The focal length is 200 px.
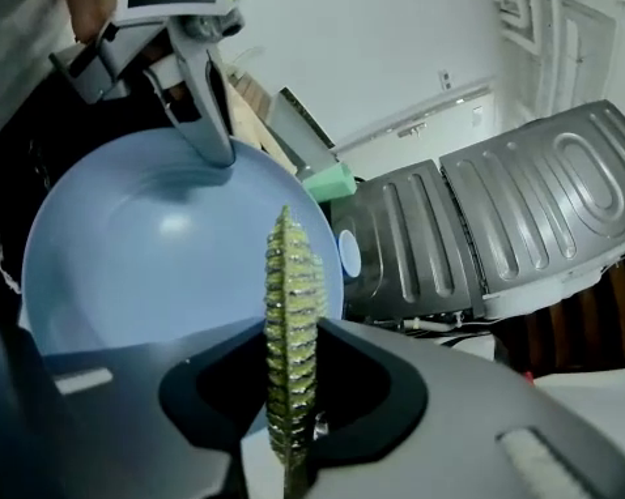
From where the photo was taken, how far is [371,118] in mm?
1790

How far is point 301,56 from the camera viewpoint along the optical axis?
4.107ft

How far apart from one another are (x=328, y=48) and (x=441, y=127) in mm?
1500

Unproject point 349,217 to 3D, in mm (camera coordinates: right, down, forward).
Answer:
(139, -117, 719)

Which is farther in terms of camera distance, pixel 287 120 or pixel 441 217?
pixel 287 120

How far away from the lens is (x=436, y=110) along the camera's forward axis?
158.5 cm

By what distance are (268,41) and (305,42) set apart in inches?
12.82

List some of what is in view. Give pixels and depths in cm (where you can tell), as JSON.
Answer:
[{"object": "scrubber", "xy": [292, 324], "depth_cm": 8.5}, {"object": "plate", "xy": [126, 264]}]

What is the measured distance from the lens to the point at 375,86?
147.2cm

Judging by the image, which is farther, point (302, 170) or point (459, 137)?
point (459, 137)

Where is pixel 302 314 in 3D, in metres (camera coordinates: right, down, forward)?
(-0.004, 0.029, 0.088)

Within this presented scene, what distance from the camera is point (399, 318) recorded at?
1.735 feet

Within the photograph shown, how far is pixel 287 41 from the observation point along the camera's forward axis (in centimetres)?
112.0

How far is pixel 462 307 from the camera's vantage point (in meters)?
0.443

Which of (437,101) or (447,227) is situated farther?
(437,101)

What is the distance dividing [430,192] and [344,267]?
0.481 m

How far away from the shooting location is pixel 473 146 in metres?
0.496

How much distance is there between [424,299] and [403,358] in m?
0.528
